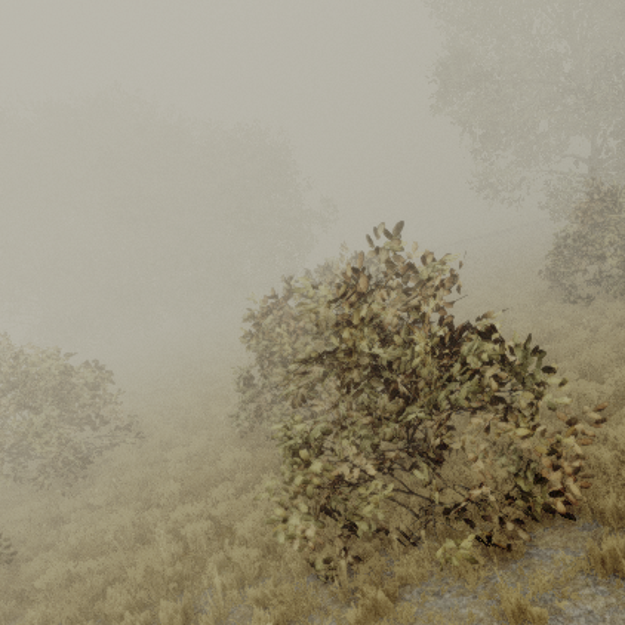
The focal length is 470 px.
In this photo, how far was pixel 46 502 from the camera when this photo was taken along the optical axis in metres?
10.1

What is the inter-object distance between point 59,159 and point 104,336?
477 inches

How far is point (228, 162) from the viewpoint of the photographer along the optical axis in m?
32.6

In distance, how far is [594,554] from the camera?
4.19 m

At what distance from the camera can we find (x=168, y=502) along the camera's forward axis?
8.79 metres

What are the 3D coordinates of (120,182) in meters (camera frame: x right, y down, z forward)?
(-11.69, -7.74, 32.01)

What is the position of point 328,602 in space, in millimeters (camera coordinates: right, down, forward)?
(178, 3335, 5081)

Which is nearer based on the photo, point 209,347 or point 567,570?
point 567,570

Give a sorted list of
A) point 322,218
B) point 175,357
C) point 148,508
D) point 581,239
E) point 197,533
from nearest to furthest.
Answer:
point 197,533
point 148,508
point 581,239
point 175,357
point 322,218

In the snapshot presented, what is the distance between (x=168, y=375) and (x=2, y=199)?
2247 cm

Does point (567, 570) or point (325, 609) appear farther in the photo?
point (325, 609)

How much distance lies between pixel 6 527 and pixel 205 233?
29316 millimetres

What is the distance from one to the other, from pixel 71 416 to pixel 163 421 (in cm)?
284

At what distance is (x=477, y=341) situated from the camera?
15.9ft

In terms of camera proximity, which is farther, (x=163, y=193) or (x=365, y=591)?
(x=163, y=193)

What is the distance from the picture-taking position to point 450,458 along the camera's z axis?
7.10 m

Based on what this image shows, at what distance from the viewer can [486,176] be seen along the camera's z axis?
2554cm

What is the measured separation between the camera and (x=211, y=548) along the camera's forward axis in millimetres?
7070

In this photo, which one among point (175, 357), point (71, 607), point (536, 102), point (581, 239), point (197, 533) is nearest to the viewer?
point (71, 607)

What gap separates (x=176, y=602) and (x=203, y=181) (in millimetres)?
30888

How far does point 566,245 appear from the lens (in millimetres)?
13031

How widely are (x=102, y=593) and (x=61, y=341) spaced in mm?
31151
